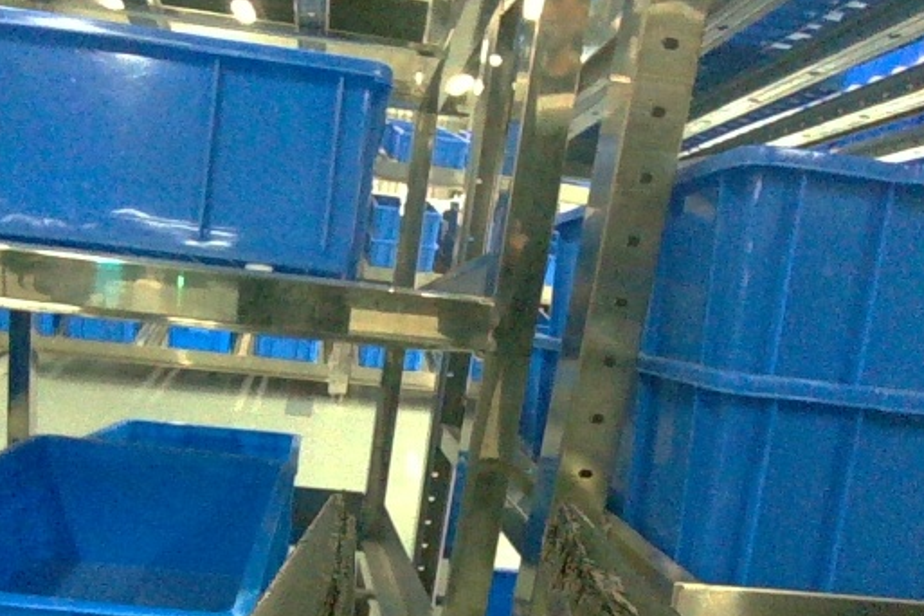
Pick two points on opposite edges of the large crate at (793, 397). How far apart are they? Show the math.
Real size ≈ 31.1 cm
Endpoints: (778, 585), (813, 154)
Apparent size = √((813 - 778)² + (585 - 154)²) = 432 px
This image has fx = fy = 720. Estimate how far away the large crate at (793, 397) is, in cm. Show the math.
Distance from the camera = focal length × real size / apparent size = 720 × 31.1 / 432 = 51.8 cm
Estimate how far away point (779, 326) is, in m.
0.51
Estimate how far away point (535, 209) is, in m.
0.55
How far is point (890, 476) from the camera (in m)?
0.53
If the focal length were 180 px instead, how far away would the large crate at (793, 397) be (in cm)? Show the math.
Distance from the camera = focal length × real size / apparent size = 180 × 31.1 / 432 = 13.0 cm
